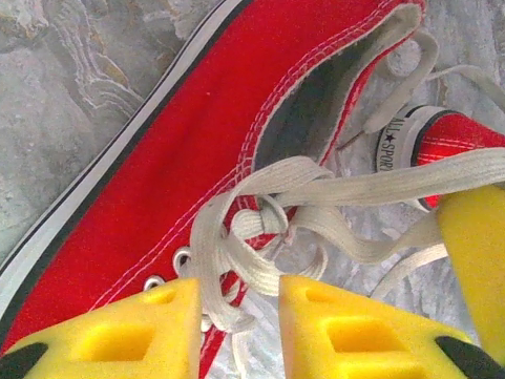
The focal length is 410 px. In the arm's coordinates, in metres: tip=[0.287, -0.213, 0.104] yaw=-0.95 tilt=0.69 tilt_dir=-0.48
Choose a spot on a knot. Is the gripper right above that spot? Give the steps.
Knot: pixel (259, 222)
Where the gripper would land: (168, 249)
Gap right in the picture ≈ 0.024 m
Gap up in the picture ≈ 0.008 m
Picture right, in the arm's axes = (cos(yaw), sin(yaw)) = (cos(-0.95), sin(-0.95)) = (0.582, -0.813)
Picture up, in the arm's axes = (-sin(yaw), cos(yaw)) = (0.813, 0.582)
Move = gap right · picture right + gap up · picture up = 0.024 · (0.582, -0.813) + 0.008 · (0.813, 0.582) = (0.020, -0.015) m
Target = tip + move = (0.287, -0.213) + (0.020, -0.015) = (0.307, -0.228) m
Distance to move = √(0.020² + (-0.015)²) = 0.025 m
Lined up (within 0.02 m)? 0.025 ≥ 0.02, so no
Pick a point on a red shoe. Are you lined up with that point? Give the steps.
Red shoe: pixel (195, 132)
Where the gripper would land: (168, 249)
Gap right in the picture ≈ 0.019 m
Gap up in the picture ≈ 0.032 m
Picture right, in the arm's axes = (cos(yaw), sin(yaw)) = (cos(-0.95), sin(-0.95)) = (0.582, -0.813)
Picture up, in the arm's axes = (-sin(yaw), cos(yaw)) = (0.813, 0.582)
Move = gap right · picture right + gap up · picture up = 0.019 · (0.582, -0.813) + 0.032 · (0.813, 0.582) = (0.037, 0.003) m
Target = tip + move = (0.287, -0.213) + (0.037, 0.003) = (0.324, -0.210) m
Distance to move = √(0.037² + 0.003²) = 0.037 m
Lined up (within 0.02 m)? 0.037 ≥ 0.02, so no
